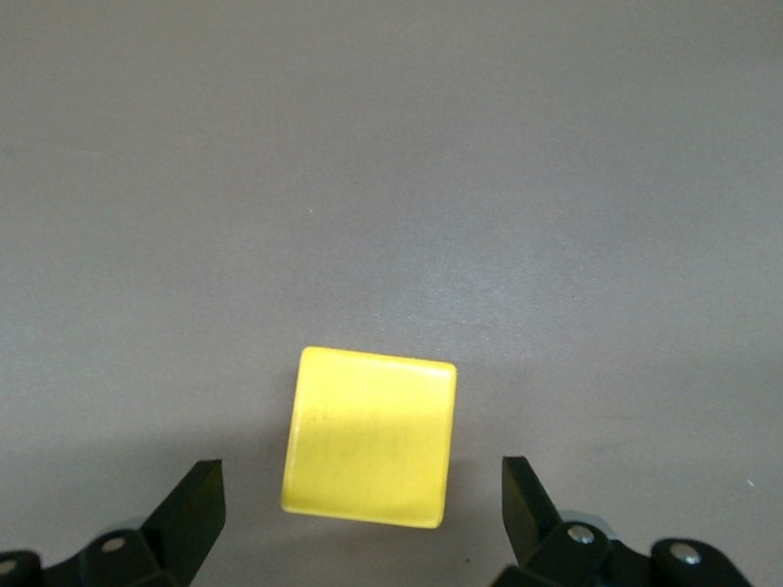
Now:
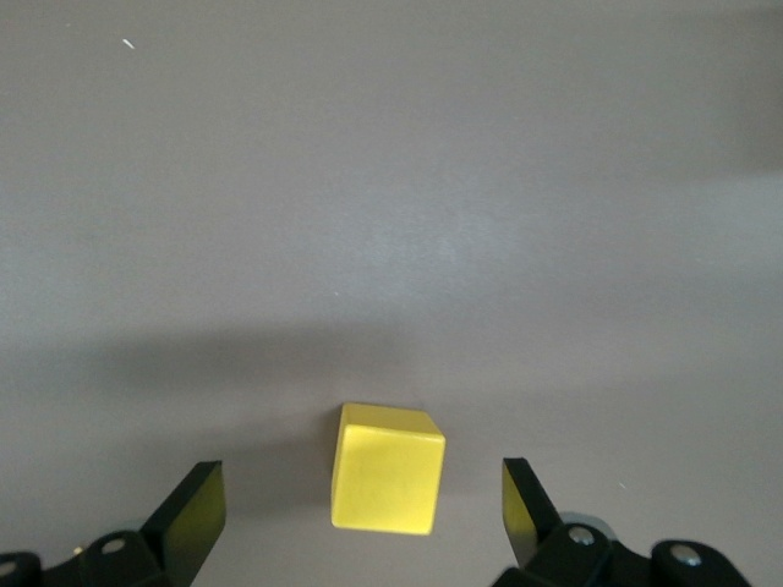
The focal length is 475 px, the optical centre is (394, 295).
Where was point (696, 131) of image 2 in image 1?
out of view
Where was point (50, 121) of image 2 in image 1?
out of view
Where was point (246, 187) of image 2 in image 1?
[200, 87]
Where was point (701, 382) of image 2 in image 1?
out of view
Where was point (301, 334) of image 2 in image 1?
[263, 261]
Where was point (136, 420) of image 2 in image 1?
[41, 378]
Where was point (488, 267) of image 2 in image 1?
[511, 170]
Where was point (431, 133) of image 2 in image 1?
[426, 18]
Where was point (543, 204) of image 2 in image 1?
[578, 92]
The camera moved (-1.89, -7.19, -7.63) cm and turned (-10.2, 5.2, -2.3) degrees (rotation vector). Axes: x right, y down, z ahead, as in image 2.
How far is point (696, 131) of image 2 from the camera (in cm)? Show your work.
In image 1: out of view, so can't triangulate
Depth ~ 28.4 cm
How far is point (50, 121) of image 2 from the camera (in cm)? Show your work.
In image 1: out of view, so can't triangulate
Depth ~ 24.4 cm
